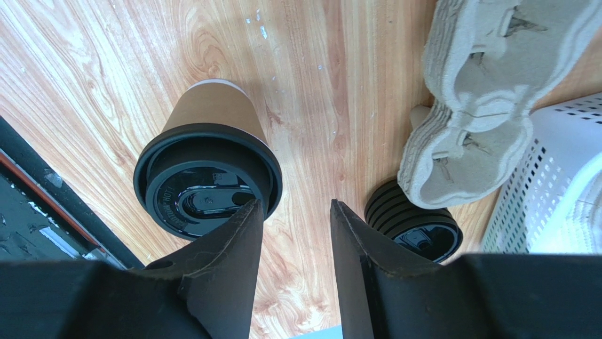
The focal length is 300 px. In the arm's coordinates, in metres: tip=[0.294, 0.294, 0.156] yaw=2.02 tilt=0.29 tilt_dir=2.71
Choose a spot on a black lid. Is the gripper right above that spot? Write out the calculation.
Black lid: at (208, 168)
Where the gripper would land: (259, 85)
Offset right in the image ≈ -0.041 m
Offset up in the image ≈ 0.004 m
Image right, in the arm's axes = (cos(yaw), sin(yaw)) = (cos(2.02), sin(2.02)) = (-0.434, 0.901)
Image up, in the arm's axes = (-sin(yaw), cos(yaw)) = (-0.901, -0.434)
Move = offset right × image right + offset up × image up = -0.041 × (-0.434, 0.901) + 0.004 × (-0.901, -0.434) = (0.014, -0.039) m
New position = tip + move = (0.294, 0.294) + (0.014, -0.039) = (0.308, 0.255) m
Length of the move = √(0.014² + (-0.039)²) = 0.041 m
Lined up (within 0.02 m)? 0.041 ≥ 0.02, so no
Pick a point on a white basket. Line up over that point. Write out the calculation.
White basket: at (546, 217)
Where the gripper would land: (259, 85)
Offset right in the image ≈ 0.251 m
Offset up in the image ≈ -0.114 m
Image right, in the arm's axes = (cos(yaw), sin(yaw)) = (cos(2.02), sin(2.02)) = (-0.434, 0.901)
Image up, in the arm's axes = (-sin(yaw), cos(yaw)) = (-0.901, -0.434)
Move = offset right × image right + offset up × image up = 0.251 × (-0.434, 0.901) + (-0.114) × (-0.901, -0.434) = (-0.006, 0.276) m
New position = tip + move = (0.294, 0.294) + (-0.006, 0.276) = (0.288, 0.570) m
Length of the move = √((-0.006)² + 0.276²) = 0.276 m
Already lined up (within 0.02 m)? 0.276 ≥ 0.02, so no
